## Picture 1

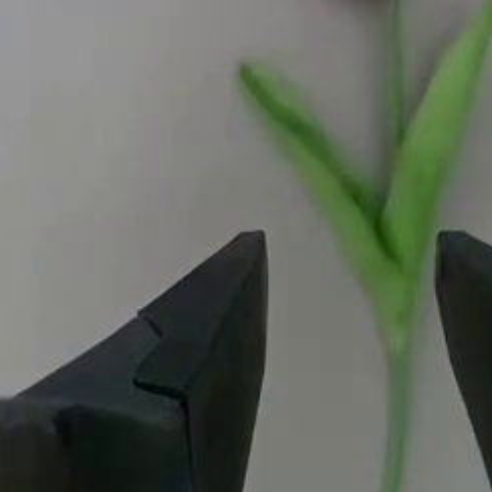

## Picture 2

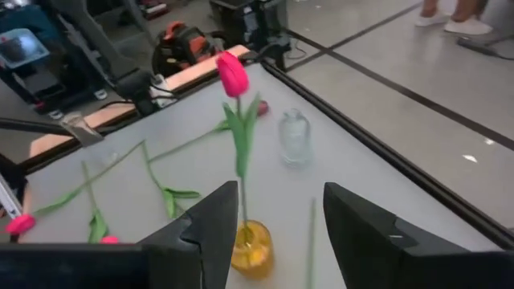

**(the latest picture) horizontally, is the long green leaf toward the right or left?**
left

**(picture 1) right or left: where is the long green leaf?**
right

